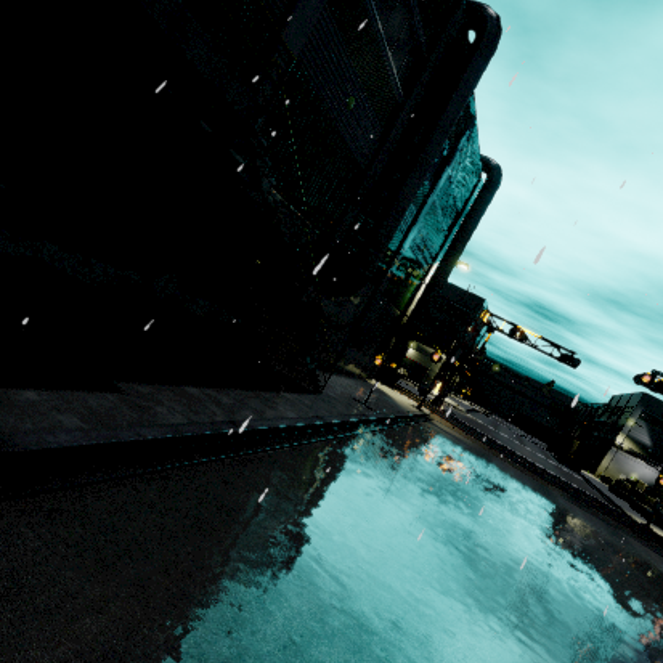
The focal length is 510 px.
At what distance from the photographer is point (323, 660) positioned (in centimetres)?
501

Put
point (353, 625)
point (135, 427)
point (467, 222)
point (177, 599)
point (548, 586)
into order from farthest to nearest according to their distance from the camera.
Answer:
point (467, 222) → point (548, 586) → point (135, 427) → point (353, 625) → point (177, 599)

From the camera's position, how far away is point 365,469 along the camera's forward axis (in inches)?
506

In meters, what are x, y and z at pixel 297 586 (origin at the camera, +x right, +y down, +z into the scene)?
(-0.42, 3.00, 6.01)

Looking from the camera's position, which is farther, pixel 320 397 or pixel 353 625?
pixel 320 397

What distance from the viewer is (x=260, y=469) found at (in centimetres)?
896

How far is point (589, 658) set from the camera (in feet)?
29.3

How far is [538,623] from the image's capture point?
30.1ft

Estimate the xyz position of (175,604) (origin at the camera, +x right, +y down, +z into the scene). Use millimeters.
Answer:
(-1432, 2489, 4583)

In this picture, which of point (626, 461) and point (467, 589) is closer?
point (467, 589)

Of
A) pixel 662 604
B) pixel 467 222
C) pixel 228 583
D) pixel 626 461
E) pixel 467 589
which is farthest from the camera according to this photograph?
pixel 626 461

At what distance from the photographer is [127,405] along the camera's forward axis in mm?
7681

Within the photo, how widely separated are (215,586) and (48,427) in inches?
104

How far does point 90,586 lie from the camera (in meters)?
4.20

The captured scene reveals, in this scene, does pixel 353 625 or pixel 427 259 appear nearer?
pixel 353 625

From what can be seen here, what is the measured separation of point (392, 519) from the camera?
33.8 feet

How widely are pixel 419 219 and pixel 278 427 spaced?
18599 millimetres

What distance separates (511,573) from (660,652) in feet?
12.2

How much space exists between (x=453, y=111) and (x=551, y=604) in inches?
665

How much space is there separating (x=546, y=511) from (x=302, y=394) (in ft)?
42.2

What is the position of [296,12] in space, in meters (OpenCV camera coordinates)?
(-0.85, -7.30, 11.72)

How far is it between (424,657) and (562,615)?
5.68 meters

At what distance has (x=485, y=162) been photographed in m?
33.2
